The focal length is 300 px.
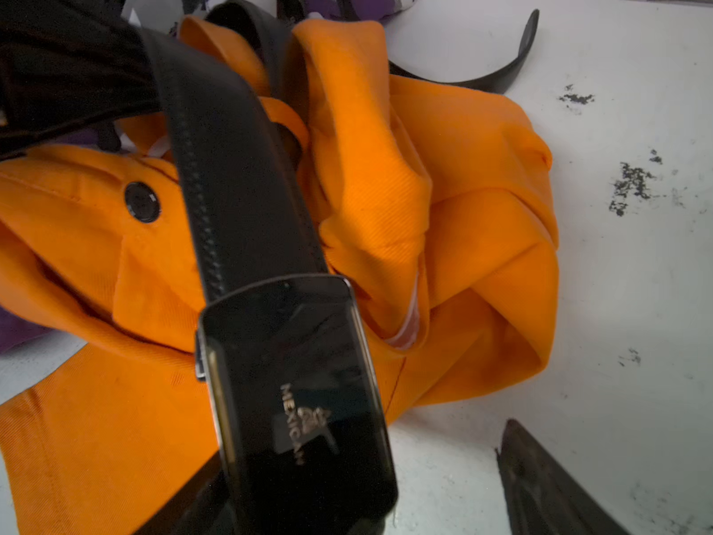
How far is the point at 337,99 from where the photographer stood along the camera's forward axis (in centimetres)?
12.7

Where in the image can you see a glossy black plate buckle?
(299, 394)

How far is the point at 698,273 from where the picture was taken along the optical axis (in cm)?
18.4

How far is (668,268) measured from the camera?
189mm

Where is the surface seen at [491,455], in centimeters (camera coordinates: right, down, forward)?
(8.2, 10.5, 17.5)

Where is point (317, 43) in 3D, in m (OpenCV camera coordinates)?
(-0.018, -0.099, 0.143)

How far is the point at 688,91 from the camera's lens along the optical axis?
9.20 inches

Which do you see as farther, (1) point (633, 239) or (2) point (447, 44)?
(2) point (447, 44)

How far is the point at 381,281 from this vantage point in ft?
0.397

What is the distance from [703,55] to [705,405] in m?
0.291

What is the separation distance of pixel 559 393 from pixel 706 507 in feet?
0.269

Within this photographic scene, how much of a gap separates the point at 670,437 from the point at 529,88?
27.2cm

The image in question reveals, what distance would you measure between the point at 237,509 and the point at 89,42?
0.485 ft

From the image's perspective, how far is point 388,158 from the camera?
11.1cm

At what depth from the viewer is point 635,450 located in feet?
0.525

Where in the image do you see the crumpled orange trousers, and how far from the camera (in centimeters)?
(474, 240), 14.2 centimeters

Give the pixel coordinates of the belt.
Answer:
[239, 194]

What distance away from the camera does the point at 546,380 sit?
7.18 inches

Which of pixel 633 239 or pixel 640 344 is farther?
pixel 633 239

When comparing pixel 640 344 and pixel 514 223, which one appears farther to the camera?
pixel 640 344
